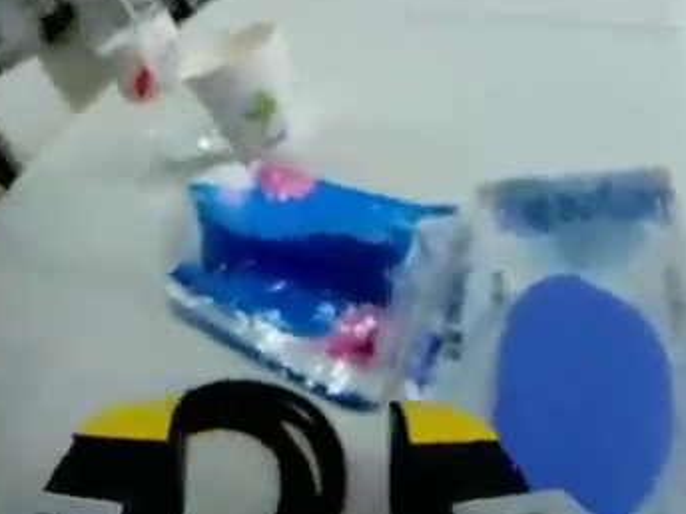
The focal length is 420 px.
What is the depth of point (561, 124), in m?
0.22
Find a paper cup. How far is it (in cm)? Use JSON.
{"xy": [242, 74], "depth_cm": 24.1}
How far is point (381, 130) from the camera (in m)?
0.28
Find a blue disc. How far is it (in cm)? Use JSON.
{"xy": [583, 417], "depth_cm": 10.6}
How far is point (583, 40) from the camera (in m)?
0.27
